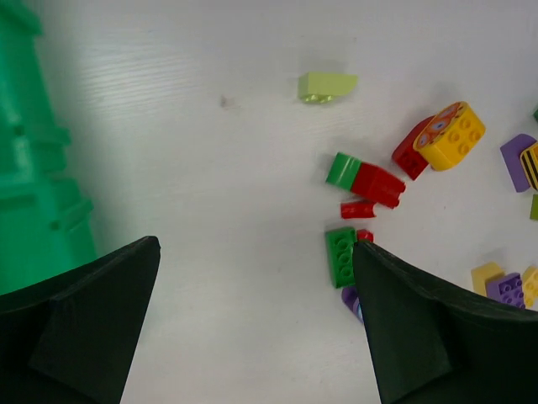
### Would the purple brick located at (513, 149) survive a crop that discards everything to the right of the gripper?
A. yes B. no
B. no

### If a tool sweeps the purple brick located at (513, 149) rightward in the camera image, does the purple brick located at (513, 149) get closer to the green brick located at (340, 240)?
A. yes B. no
B. no

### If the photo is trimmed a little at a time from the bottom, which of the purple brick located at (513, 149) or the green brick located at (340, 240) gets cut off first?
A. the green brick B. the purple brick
A. the green brick

